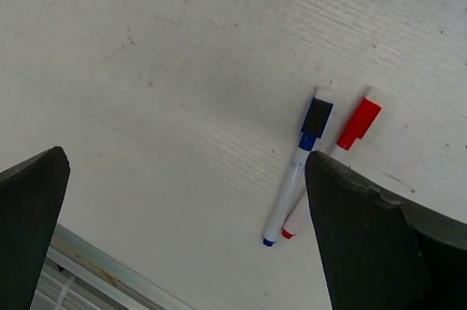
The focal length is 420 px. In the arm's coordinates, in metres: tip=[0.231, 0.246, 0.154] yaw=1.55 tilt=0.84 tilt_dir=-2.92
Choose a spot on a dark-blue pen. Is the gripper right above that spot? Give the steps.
Dark-blue pen: pixel (295, 184)
Going straight down, the gripper lands at: (246, 123)
Gap right in the image ≈ 0.033 m
Gap up in the image ≈ -0.039 m
Image right, in the arm's axes = (cos(yaw), sin(yaw)) = (cos(1.55), sin(1.55)) = (0.021, 1.000)
Image up, in the arm's axes = (-sin(yaw), cos(yaw)) = (-1.000, 0.021)
Move = gap right × image right + gap up × image up = 0.033 × (0.021, 1.000) + (-0.039) × (-1.000, 0.021) = (0.040, 0.032) m
New position = tip + move = (0.231, 0.246) + (0.040, 0.032) = (0.271, 0.278) m
Length of the move = √(0.040² + 0.032²) = 0.051 m
Lined up (within 0.02 m)? 0.051 ≥ 0.02, so no
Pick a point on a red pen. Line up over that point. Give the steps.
Red pen: pixel (359, 123)
Going straight down, the gripper lands at: (246, 123)
Gap right in the image ≈ 0.070 m
Gap up in the image ≈ 0.002 m
Image right, in the arm's axes = (cos(yaw), sin(yaw)) = (cos(1.55), sin(1.55)) = (0.021, 1.000)
Image up, in the arm's axes = (-sin(yaw), cos(yaw)) = (-1.000, 0.021)
Move = gap right × image right + gap up × image up = 0.070 × (0.021, 1.000) + 0.002 × (-1.000, 0.021) = (-0.001, 0.070) m
New position = tip + move = (0.231, 0.246) + (-0.001, 0.070) = (0.230, 0.316) m
Length of the move = √((-0.001)² + 0.070²) = 0.070 m
Lined up already (within 0.02 m)? 0.070 ≥ 0.02, so no
